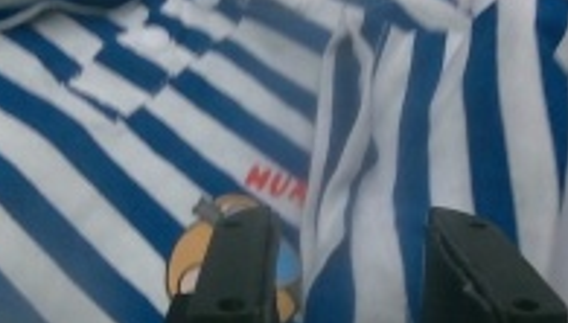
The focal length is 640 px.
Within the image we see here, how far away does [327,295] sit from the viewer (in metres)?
0.137

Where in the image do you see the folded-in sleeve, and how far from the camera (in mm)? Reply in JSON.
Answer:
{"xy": [435, 149], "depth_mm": 153}

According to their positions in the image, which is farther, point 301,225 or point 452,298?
point 301,225

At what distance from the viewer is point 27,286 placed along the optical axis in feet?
0.464

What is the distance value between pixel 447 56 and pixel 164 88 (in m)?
0.078

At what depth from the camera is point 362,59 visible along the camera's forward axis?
0.178 m

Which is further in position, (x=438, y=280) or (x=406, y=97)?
(x=406, y=97)

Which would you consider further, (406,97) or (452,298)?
(406,97)

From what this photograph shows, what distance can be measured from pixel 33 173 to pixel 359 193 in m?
0.082

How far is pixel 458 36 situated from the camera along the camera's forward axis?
17.4 centimetres

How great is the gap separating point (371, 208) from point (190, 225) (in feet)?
0.142

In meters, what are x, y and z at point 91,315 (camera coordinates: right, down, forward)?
(-0.042, 0.034, 0.137)

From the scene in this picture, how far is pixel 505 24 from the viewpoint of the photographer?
0.162m

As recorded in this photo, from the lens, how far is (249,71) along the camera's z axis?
0.185 m

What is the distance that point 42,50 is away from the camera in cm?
19.0

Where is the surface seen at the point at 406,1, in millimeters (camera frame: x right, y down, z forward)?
(35, -45, 185)

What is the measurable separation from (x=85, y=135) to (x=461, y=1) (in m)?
0.114

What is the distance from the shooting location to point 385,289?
0.421 ft
